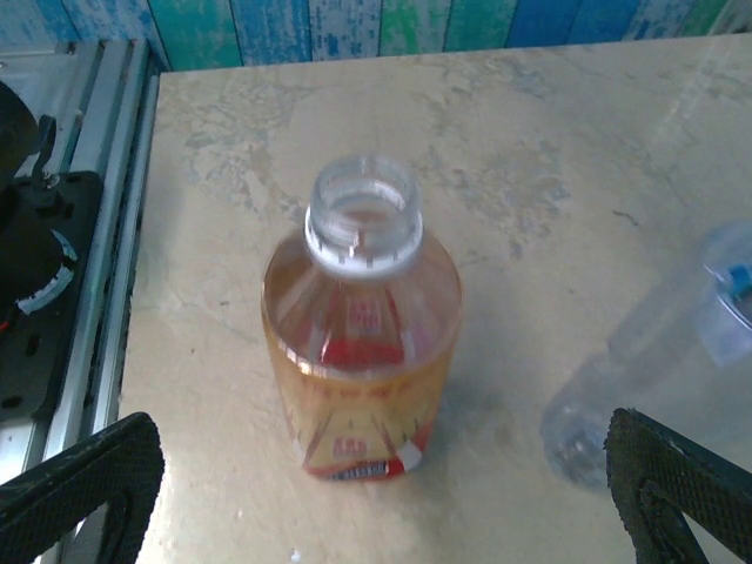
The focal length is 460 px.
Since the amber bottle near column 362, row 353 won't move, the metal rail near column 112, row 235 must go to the right in the image to meet it.
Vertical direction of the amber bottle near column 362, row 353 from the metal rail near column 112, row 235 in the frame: down
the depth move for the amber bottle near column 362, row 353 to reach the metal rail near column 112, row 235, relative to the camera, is farther
